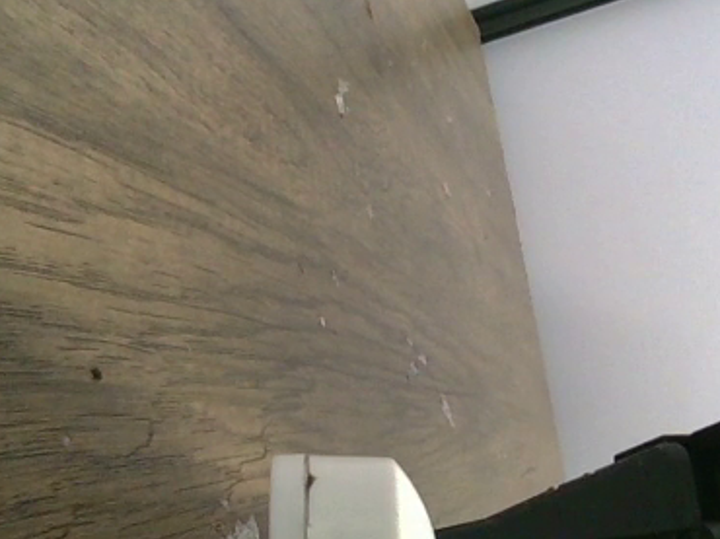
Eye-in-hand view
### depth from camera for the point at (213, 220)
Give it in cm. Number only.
18.4

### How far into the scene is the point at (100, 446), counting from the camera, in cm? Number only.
12.6

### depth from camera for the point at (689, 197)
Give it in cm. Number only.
77.4

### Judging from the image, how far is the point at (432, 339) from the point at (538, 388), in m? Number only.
0.337

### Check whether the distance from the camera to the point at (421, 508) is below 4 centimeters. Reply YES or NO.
NO.

